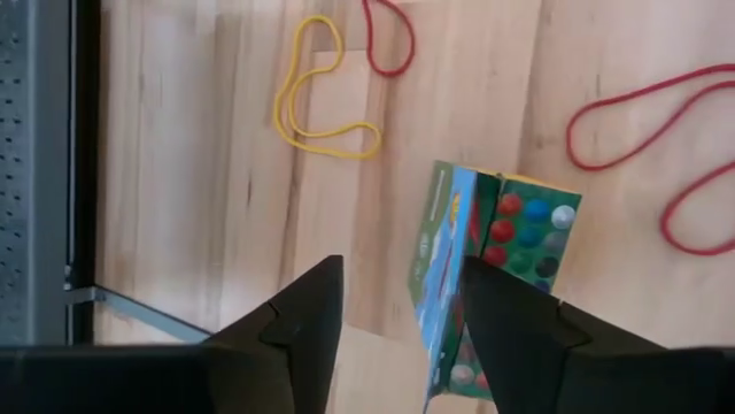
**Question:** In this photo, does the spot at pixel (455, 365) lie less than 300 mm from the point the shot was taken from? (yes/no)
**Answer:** yes

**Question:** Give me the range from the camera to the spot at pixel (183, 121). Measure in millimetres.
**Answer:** 307 mm

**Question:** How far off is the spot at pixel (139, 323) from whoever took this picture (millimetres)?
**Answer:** 347 mm

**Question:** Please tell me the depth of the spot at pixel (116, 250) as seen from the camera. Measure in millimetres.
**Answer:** 360 mm

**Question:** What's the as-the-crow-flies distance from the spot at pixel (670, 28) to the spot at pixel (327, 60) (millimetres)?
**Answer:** 179 mm

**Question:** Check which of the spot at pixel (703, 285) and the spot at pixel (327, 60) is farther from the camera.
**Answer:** the spot at pixel (327, 60)

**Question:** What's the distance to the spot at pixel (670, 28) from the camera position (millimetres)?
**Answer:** 163 mm

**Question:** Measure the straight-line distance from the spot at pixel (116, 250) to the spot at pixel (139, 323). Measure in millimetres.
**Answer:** 75 mm

